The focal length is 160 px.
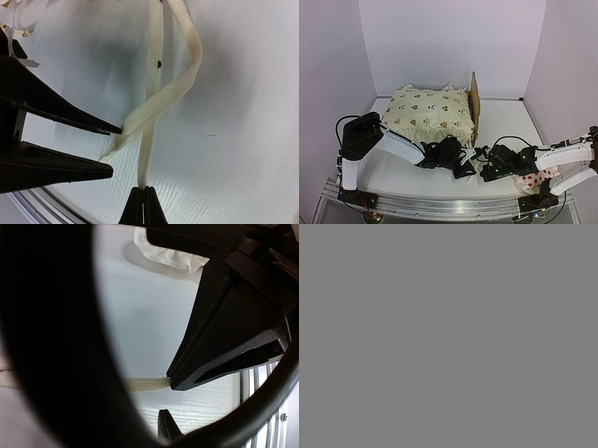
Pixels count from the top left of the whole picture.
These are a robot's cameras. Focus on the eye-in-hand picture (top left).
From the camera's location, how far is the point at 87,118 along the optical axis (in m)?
0.08

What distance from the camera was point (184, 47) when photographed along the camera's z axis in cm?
12.5

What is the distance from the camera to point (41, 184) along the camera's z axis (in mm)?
62

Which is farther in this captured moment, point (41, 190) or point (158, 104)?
point (41, 190)

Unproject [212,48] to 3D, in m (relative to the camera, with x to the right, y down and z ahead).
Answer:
(0.055, -0.052, 0.118)

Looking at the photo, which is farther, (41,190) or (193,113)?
(41,190)

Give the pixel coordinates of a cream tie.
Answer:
(173,90)

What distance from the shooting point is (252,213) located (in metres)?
0.10

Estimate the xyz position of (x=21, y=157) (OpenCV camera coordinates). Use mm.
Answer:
(-63, 23, 61)

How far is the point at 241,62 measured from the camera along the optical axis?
0.11 m

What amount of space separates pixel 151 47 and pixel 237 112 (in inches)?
3.57

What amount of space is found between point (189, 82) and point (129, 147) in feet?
0.24

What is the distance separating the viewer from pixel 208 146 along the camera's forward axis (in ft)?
0.39

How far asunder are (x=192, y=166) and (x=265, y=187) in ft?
0.23

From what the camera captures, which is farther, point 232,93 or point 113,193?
point 113,193

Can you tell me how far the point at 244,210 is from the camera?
106mm

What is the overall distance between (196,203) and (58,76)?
0.20 m

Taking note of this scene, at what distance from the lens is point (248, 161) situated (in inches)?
4.25
